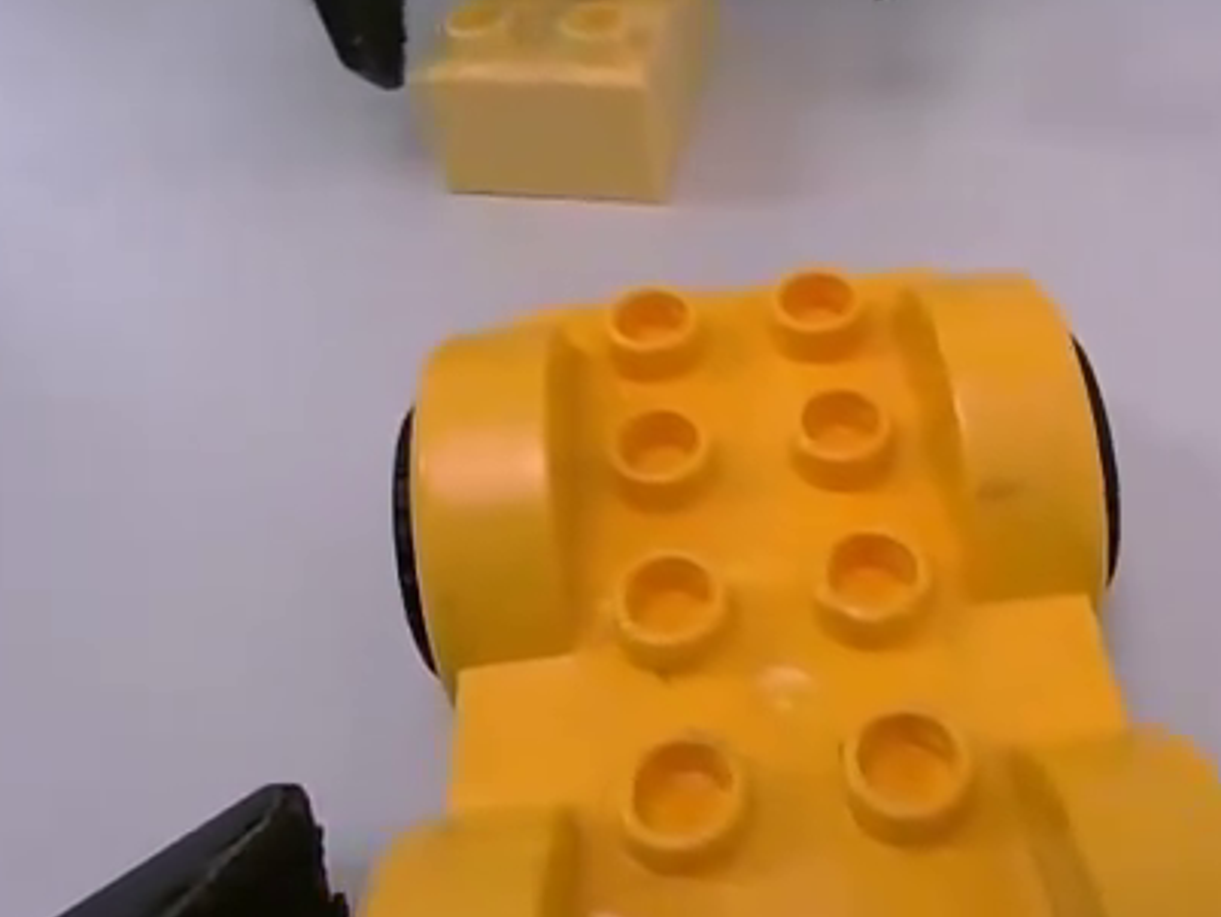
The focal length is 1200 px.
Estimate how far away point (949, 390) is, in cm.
9.8
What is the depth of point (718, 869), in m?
0.079
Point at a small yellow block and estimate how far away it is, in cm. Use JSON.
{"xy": [560, 77], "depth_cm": 15.4}
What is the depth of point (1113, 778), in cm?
7.6
